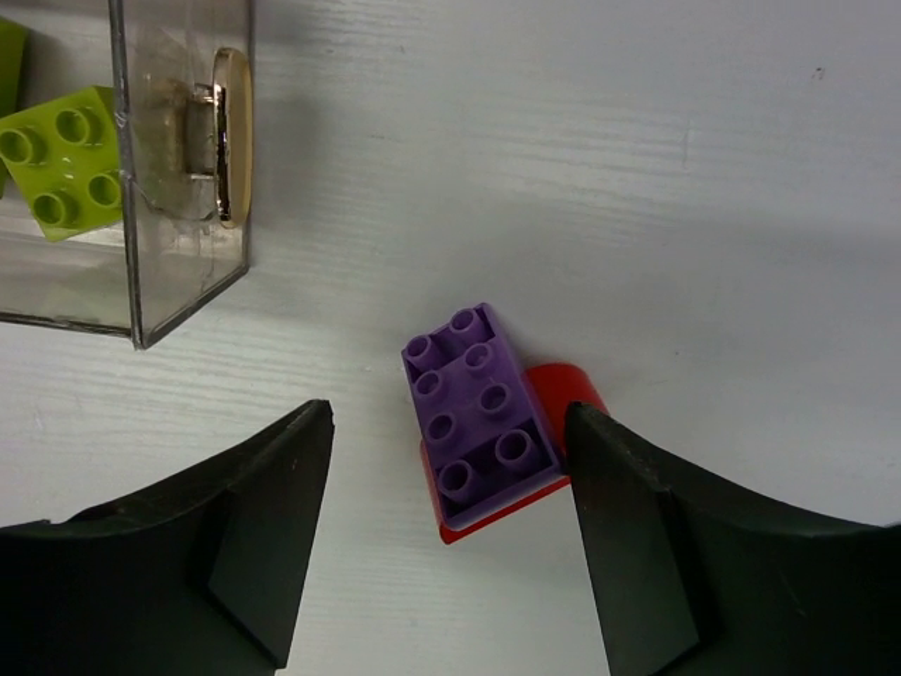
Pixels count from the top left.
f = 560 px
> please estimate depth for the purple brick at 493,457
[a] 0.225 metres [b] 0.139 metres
[b]
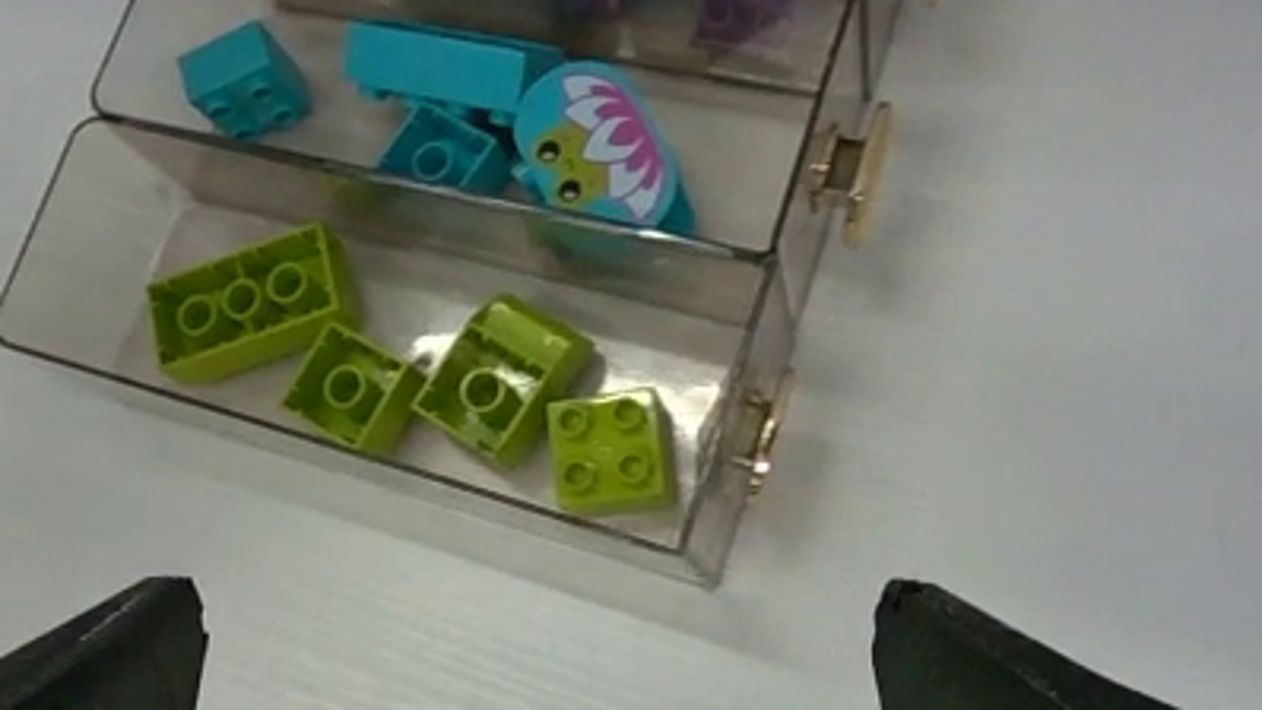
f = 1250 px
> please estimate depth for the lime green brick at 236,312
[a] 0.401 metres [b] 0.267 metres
[a]
